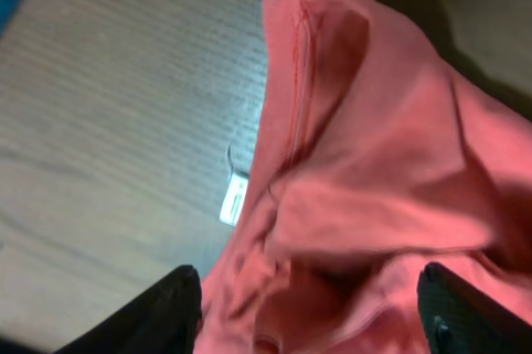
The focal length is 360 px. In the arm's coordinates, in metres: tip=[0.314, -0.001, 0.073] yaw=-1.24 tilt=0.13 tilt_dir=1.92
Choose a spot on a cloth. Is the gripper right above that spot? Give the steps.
Cloth: pixel (408, 178)
Going straight down, the gripper lands at: (323, 188)
Gap right in the image ≈ 0.033 m
Gap up in the image ≈ 0.003 m
Image right, in the arm's axes = (cos(yaw), sin(yaw)) = (cos(-1.24), sin(-1.24)) = (0.325, -0.946)
Image up, in the arm's axes = (-sin(yaw), cos(yaw)) = (0.946, 0.325)
Move = gap right × image right + gap up × image up = 0.033 × (0.325, -0.946) + 0.003 × (0.946, 0.325) = (0.014, -0.030) m
Target = tip + move = (0.314, -0.001) + (0.014, -0.030) = (0.328, -0.031) m
Length of the move = √(0.014² + (-0.030)²) = 0.033 m
Lined up (within 0.02 m)? 0.033 ≥ 0.02, so no
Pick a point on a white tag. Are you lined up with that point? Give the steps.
White tag: pixel (234, 199)
Going straight down, the gripper lands at: (323, 188)
Gap right in the image ≈ -0.050 m
Gap up in the image ≈ -0.034 m
Image right, in the arm's axes = (cos(yaw), sin(yaw)) = (cos(-1.24), sin(-1.24)) = (0.325, -0.946)
Image up, in the arm's axes = (-sin(yaw), cos(yaw)) = (0.946, 0.325)
Move = gap right × image right + gap up × image up = -0.050 × (0.325, -0.946) + (-0.034) × (0.946, 0.325) = (-0.048, 0.036) m
Target = tip + move = (0.314, -0.001) + (-0.048, 0.036) = (0.266, 0.035) m
Length of the move = √((-0.048)² + 0.036²) = 0.060 m
Lined up (within 0.02 m)? 0.060 ≥ 0.02, so no
